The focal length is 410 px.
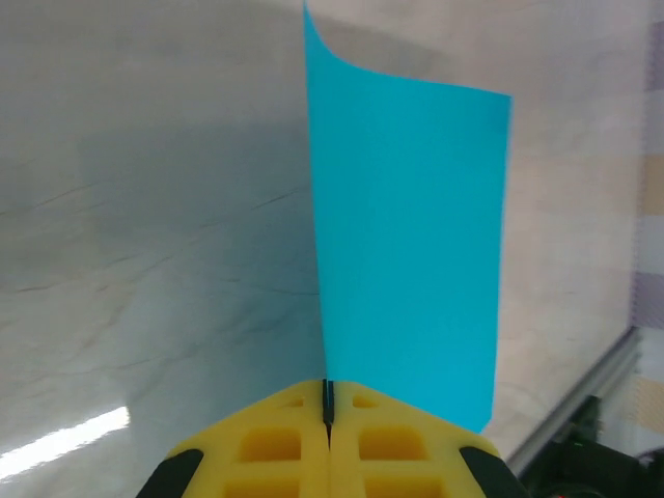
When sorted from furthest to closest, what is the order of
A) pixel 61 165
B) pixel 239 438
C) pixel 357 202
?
pixel 357 202
pixel 61 165
pixel 239 438

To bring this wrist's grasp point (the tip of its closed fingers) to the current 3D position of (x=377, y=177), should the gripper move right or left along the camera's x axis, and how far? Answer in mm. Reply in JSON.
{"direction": "right", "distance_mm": 22}

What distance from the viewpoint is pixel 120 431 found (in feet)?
0.466

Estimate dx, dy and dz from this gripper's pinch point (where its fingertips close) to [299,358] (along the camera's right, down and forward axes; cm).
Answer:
(-1.3, 1.6, 9.9)

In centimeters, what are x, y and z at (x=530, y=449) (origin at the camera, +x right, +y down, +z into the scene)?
(19.7, 19.2, 38.8)

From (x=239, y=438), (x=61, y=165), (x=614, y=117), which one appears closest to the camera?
(x=239, y=438)

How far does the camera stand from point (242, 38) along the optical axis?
0.512 feet

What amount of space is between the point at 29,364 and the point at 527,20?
361 millimetres

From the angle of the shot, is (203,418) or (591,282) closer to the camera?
(203,418)

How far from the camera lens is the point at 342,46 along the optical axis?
0.618 ft

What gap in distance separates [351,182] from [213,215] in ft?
0.195

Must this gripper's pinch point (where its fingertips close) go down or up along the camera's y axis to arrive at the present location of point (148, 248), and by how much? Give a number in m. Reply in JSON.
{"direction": "up", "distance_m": 0.036}

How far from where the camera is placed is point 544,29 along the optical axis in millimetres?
316

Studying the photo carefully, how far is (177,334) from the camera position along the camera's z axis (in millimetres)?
152

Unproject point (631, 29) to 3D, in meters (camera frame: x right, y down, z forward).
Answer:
(0.340, -0.246, 0.450)

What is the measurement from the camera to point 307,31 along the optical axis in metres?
0.170

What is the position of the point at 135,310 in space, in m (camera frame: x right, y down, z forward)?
(-0.066, 0.021, 0.141)

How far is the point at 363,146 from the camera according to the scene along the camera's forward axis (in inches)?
6.98

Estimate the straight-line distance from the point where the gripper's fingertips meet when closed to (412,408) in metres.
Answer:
0.024

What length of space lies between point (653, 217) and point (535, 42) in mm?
445

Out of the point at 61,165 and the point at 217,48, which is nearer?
the point at 61,165

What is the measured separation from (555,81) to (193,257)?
1.114ft

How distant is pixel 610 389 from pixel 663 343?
15.3cm

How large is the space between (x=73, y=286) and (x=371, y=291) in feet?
0.392

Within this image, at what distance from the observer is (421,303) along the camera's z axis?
21.8 cm

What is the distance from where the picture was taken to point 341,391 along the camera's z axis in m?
0.082

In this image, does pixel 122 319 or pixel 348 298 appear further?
pixel 348 298
